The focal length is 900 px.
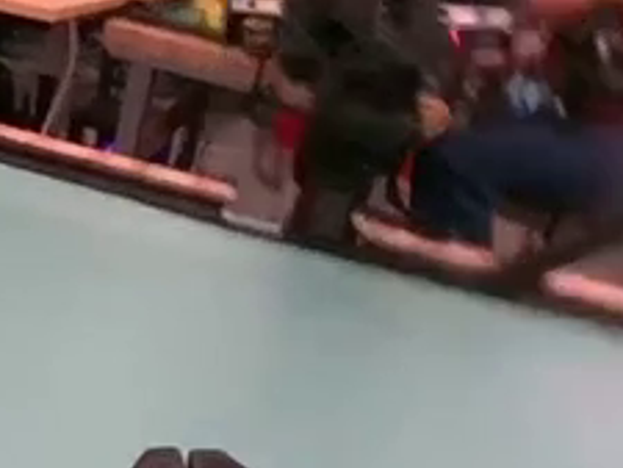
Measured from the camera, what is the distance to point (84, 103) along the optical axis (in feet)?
10.136

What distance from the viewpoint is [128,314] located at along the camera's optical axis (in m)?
0.538

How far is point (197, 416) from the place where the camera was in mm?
449

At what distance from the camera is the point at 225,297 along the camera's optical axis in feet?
2.006

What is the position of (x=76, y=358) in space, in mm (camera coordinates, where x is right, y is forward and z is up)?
(-126, 467, -66)

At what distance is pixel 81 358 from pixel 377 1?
25.9cm

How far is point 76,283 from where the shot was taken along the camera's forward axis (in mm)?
561

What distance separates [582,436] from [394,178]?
11.78 inches

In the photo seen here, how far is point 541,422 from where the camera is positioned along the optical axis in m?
0.557

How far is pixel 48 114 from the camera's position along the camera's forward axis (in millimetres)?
3056

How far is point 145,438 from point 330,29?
11.20 inches

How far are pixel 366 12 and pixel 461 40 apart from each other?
6.3 centimetres

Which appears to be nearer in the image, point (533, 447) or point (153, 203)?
point (533, 447)

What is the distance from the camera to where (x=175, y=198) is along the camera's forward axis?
2.569 feet

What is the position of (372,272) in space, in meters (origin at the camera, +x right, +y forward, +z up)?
(0.045, 0.740, -0.032)

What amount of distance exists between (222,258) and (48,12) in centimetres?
139.8

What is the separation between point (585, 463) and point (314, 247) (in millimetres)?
305

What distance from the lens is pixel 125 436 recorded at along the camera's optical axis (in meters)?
0.412

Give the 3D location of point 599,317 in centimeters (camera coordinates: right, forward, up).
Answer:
(22.7, 79.5, -7.0)

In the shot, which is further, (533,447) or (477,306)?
(477,306)
